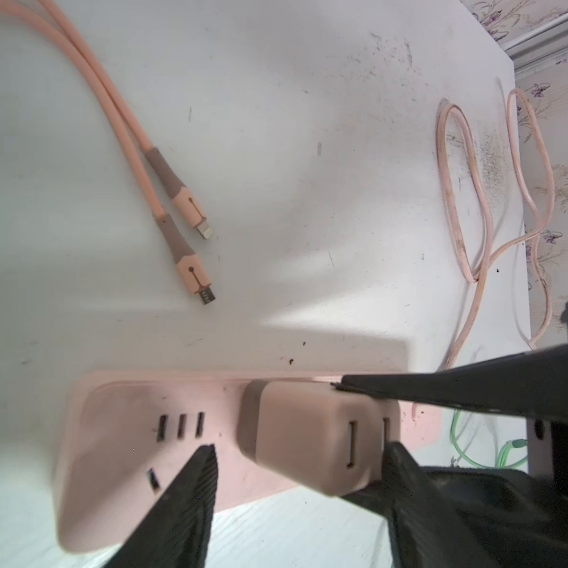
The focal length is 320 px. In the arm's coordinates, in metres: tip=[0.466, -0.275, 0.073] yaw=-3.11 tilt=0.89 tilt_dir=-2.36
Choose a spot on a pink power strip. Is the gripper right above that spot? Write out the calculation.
Pink power strip: at (141, 417)
Where the gripper would land: (299, 458)
Error right in the image ≈ -0.035 m
Error up in the image ≈ 0.010 m
Image right, in the arm's axes = (cos(yaw), sin(yaw)) = (cos(-3.11), sin(-3.11)) = (-1.000, -0.032)
Image up, in the arm's axes = (-sin(yaw), cos(yaw)) = (0.032, -1.000)
Move = error right × image right + error up × image up = -0.035 × (-1.000, -0.032) + 0.010 × (0.032, -1.000) = (0.035, -0.009) m
New position = tip + move = (0.466, -0.275) + (0.035, -0.009) = (0.501, -0.284) m
Length of the move = √(0.035² + (-0.009)²) = 0.036 m
Lined up (within 0.02 m)? 0.036 ≥ 0.02, so no
